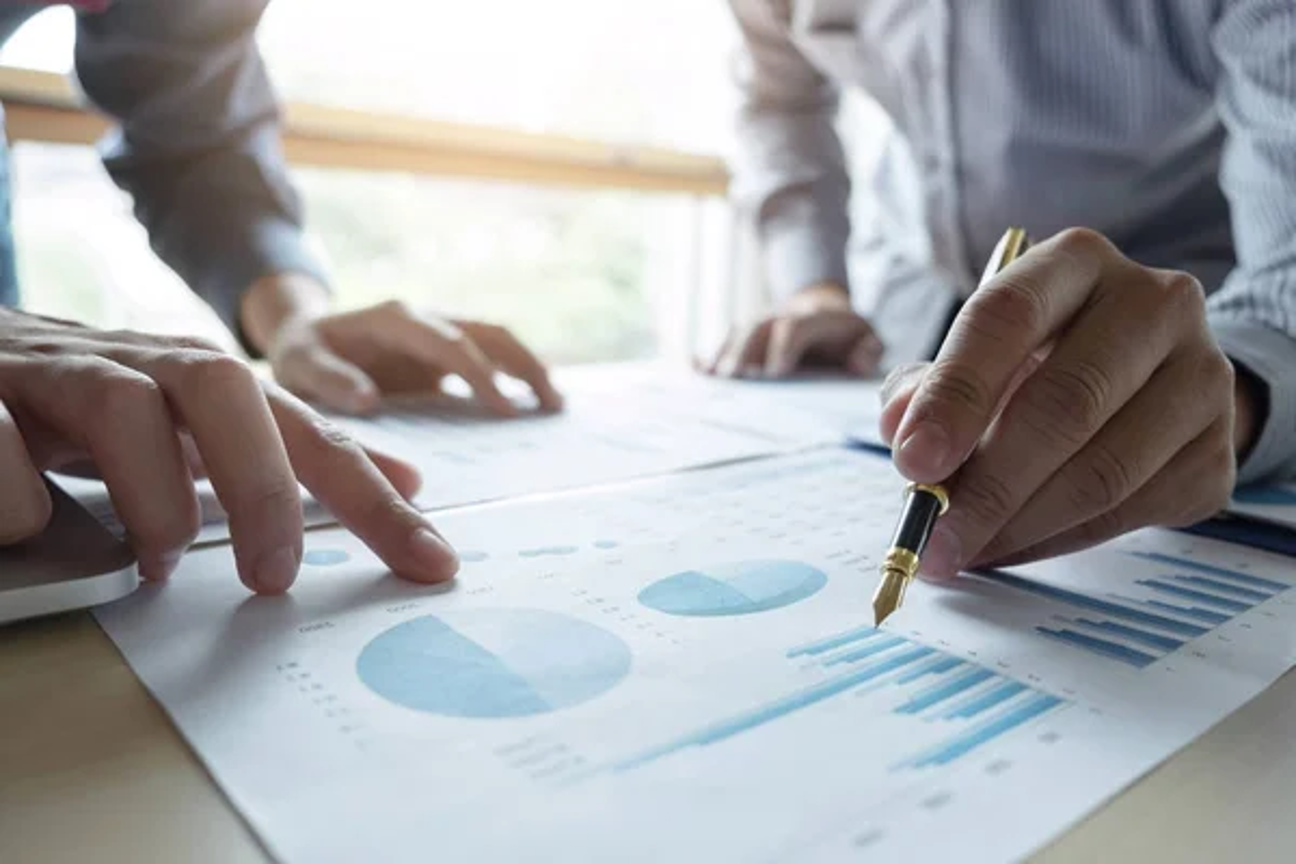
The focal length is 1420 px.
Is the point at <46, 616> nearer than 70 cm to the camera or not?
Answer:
Yes.
